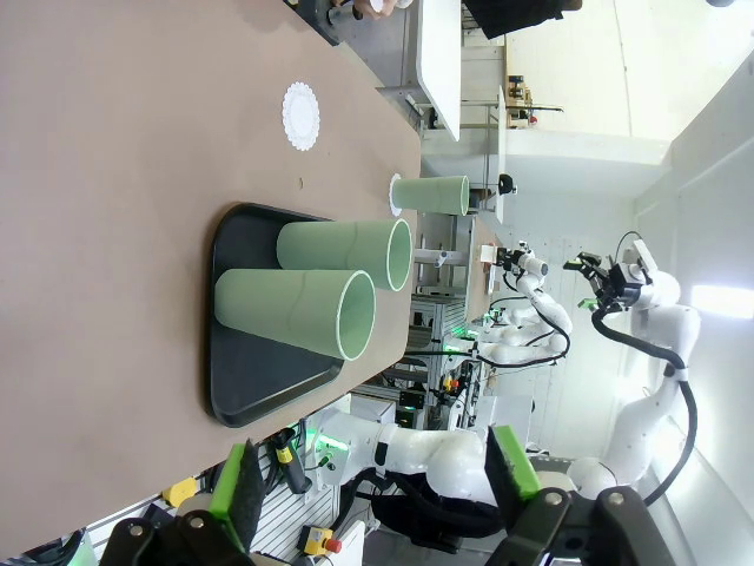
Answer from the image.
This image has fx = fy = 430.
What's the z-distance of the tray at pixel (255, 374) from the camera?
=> around 522 mm
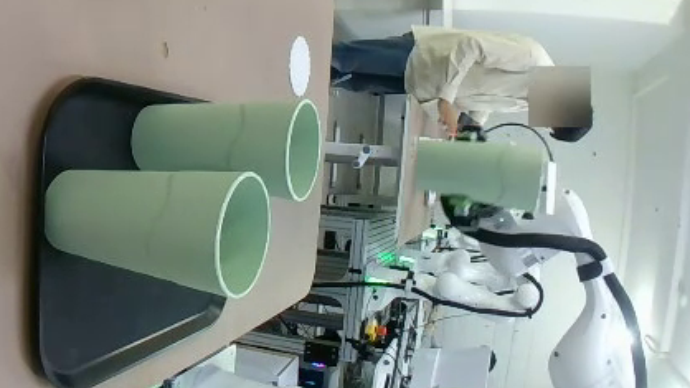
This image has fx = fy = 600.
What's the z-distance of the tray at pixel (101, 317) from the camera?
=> around 523 mm
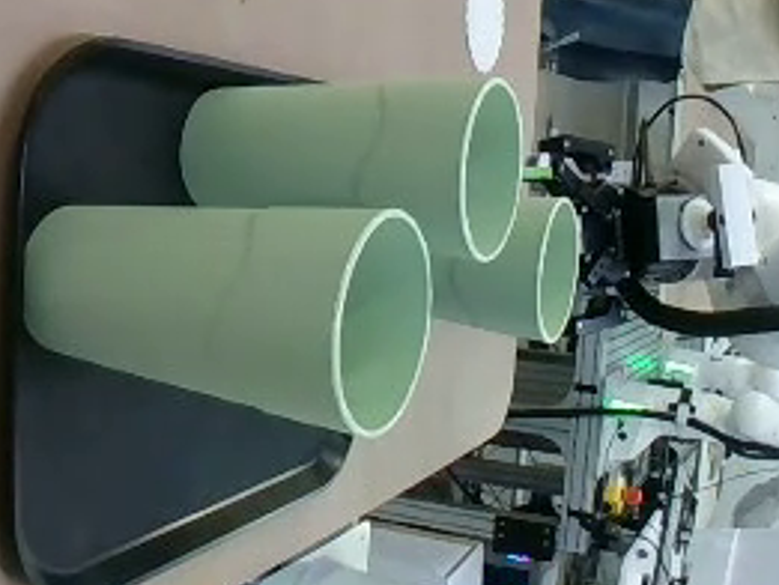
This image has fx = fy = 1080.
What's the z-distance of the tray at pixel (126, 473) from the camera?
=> around 523 mm
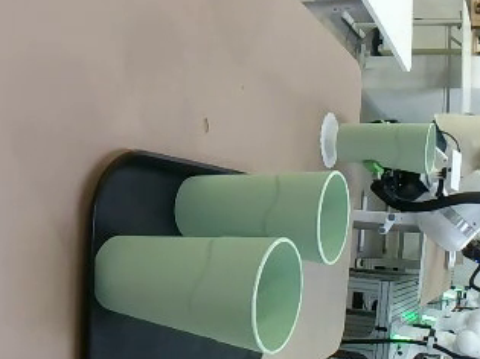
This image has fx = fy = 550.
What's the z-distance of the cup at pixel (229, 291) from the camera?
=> around 373 mm
